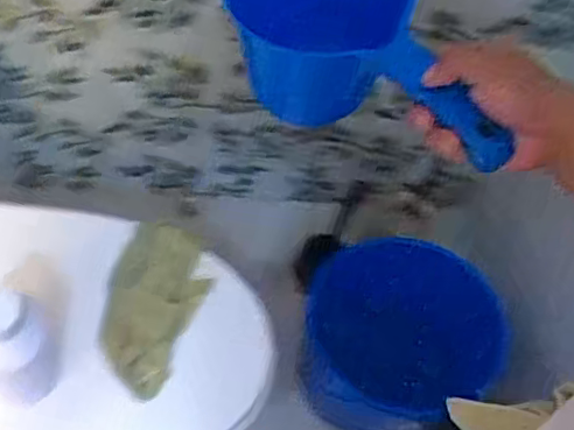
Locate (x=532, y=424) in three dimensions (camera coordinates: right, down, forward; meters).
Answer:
(0.189, 0.169, 0.560)

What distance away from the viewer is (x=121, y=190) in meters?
1.445

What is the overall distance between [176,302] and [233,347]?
0.096 metres

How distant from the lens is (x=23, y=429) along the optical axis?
0.771 metres

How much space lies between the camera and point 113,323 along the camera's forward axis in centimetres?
80.1

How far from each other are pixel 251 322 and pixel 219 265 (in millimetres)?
109

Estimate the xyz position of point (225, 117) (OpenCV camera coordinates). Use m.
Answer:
(-0.123, -0.180, 1.279)

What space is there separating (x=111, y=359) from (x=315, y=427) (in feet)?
2.110

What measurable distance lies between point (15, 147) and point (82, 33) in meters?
0.350

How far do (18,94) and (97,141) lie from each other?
18.6 centimetres

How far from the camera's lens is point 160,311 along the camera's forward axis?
841 millimetres

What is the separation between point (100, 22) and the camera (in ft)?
3.465

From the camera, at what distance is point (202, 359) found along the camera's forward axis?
2.745 ft

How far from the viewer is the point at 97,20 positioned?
1.051m

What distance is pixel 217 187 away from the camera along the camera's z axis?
1.457 m

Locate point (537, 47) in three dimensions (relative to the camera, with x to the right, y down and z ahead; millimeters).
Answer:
(361, -244, 1140)

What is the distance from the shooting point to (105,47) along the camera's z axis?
43.52 inches
